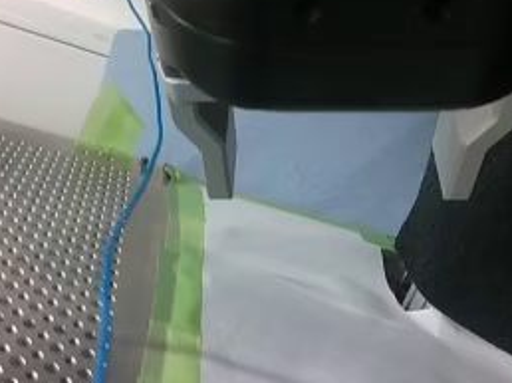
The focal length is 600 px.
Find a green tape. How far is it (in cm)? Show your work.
Location: (112, 129)
Edge pixels: (89, 111), (142, 129)
Span in the image = sqrt((142 - 89)^2 + (129 - 111)^2) = 56 px
True span: about 6.9 cm
Depth = focal length * true span / span in the image = 600 * 6.9 / 56 = 73.9 cm
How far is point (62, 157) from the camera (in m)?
0.689
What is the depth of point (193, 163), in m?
0.979
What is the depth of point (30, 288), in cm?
43.8
